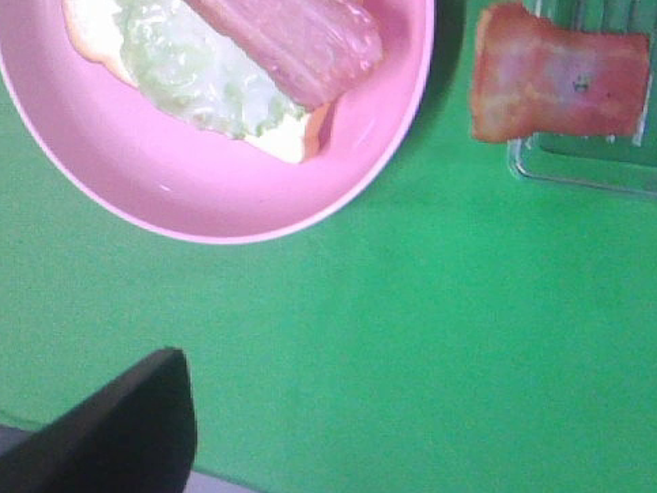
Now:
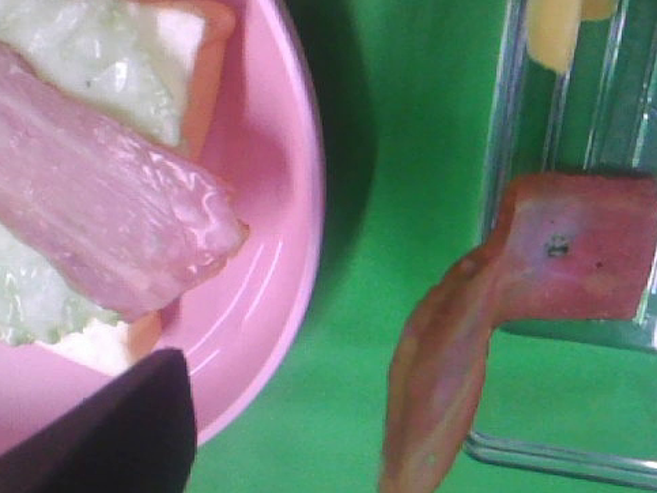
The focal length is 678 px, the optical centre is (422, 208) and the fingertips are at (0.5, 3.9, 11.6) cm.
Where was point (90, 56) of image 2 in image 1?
out of view
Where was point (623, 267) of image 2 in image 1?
[625, 96]
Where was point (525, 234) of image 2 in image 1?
[559, 72]
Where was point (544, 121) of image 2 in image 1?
out of view
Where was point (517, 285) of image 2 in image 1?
[554, 106]
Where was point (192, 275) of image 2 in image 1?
[352, 80]
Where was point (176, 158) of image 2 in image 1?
[349, 2]
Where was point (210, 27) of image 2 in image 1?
out of view
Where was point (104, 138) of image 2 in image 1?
out of view
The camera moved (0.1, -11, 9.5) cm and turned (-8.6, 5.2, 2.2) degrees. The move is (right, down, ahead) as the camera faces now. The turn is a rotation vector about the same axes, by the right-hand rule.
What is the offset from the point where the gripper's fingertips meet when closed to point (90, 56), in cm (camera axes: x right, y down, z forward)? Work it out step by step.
Same point in image 1: out of view, so can't triangulate
Depth ≈ 15.7 cm
Right of the camera = (x − centre x) × depth ÷ focal length = (90 − 422) × 15.7 ÷ 678 = -7.7 cm
Down from the camera = (y − centre y) × depth ÷ focal length = (56 − 208) × 15.7 ÷ 678 = -3.5 cm
From the fingertips = (right, down, depth) − fingertips = (-7.7, -3.5, 15.7) − (0.5, 3.9, 11.6) = (-8.2, -7.4, 4.1) cm
Is that point where the fingertips would close? no
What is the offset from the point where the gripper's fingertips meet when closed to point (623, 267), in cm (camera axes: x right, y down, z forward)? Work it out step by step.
Same point in image 1: (625, 96)
Lens distortion: small
With the camera's turn undone = (625, 96) rotated by (8.6, -5.2, -2.2) degrees = (559, -15)
Parallax in y = -15 − 267 = -282 px
Pixels from centre = -15 − 208 = -223 px
Depth = (focal length × move down − pixels from centre × move ahead) ÷ parallax = (678 × (-11) − (-223) × 9.5) ÷ (-282) = (-7458 − (-2118.5)) ÷ (-282) = -5339.5 ÷ (-282) = 18.9 cm
Right of the camera = (x − centre x) × depth ÷ focal length = (623 − 422) × 18.9 ÷ 678 = 5.6 cm
Down from the camera = (y − centre y) × depth ÷ focal length = (267 − 208) × 18.9 ÷ 678 = 1.6 cm
From the fingertips = (right, down, depth) − fingertips = (5.6, 1.6, 18.9) − (0.5, 3.9, 11.6) = (5.1, -2.3, 7.3) cm
Is that point where the fingertips would close? no
